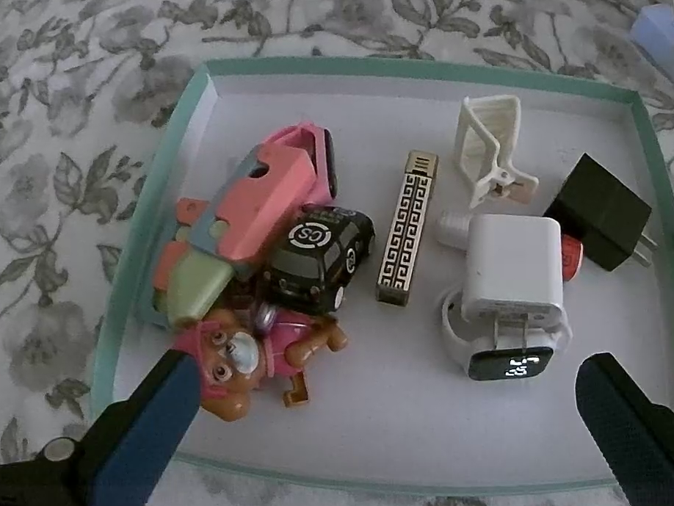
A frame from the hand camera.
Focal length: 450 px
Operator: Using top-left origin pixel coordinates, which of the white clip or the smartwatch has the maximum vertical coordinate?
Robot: the smartwatch
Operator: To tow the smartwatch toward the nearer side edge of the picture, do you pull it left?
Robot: no
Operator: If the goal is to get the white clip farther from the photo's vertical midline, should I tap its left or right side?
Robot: left
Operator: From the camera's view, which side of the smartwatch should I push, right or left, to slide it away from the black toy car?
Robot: left
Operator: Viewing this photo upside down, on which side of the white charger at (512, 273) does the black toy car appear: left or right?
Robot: right
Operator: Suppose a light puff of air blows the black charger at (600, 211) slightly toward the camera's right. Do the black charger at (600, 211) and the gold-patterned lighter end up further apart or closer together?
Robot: further apart
